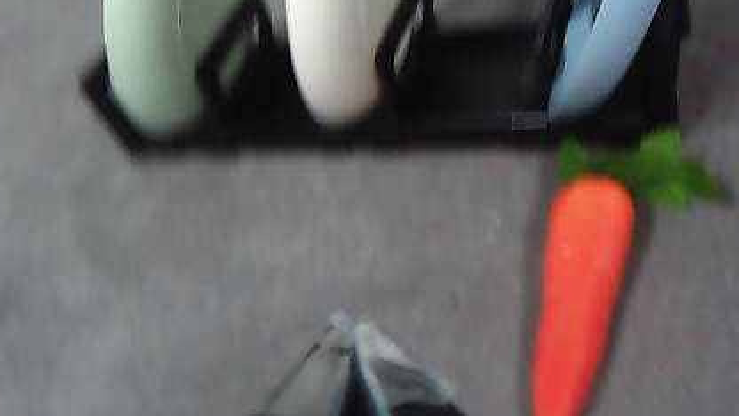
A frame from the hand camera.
[request] From the jaws, how far left or right is the carrot seen at (592, 208)?
A: right by 120 millimeters
B: left by 120 millimeters
[reply] A
[request] If we only count the gripper's forward direction, how far is the carrot seen at (592, 208) from the fingertips?
A: 175 millimeters
B: 256 millimeters
[reply] B
